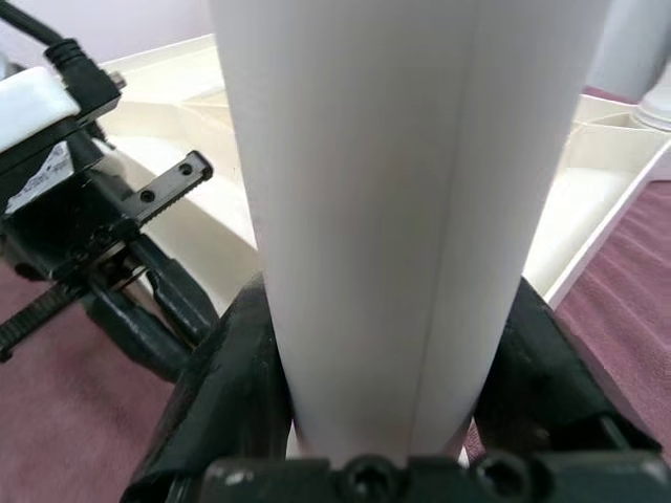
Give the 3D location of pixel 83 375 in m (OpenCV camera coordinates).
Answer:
(-0.138, 0.078, 0.226)

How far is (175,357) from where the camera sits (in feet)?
0.517

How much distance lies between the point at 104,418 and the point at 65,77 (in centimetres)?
16.3

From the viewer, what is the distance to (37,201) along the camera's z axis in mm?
136

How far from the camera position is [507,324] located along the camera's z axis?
65mm

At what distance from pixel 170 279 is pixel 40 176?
5.6 cm

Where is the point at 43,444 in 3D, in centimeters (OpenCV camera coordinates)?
(-14.0, 10.1, 19.7)

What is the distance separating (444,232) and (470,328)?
0.045ft

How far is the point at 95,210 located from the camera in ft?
0.482

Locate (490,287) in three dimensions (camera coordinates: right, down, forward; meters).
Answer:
(0.021, 0.007, 0.058)

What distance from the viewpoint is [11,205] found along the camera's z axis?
128 millimetres

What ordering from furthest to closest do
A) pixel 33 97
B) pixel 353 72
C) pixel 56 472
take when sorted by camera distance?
pixel 56 472 → pixel 33 97 → pixel 353 72

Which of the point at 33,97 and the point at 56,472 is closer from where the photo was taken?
the point at 33,97

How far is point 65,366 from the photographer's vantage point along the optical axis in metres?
0.230

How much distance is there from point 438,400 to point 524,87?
1.70 inches

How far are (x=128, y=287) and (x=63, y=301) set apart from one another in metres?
0.027

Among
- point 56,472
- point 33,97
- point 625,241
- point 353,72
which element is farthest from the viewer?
point 625,241

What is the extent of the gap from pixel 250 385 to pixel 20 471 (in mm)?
203

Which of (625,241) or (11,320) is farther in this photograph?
(625,241)

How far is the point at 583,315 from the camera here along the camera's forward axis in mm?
272

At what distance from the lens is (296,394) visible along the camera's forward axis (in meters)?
0.066

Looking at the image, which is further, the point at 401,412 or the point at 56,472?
the point at 56,472

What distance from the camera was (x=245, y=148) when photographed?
59mm
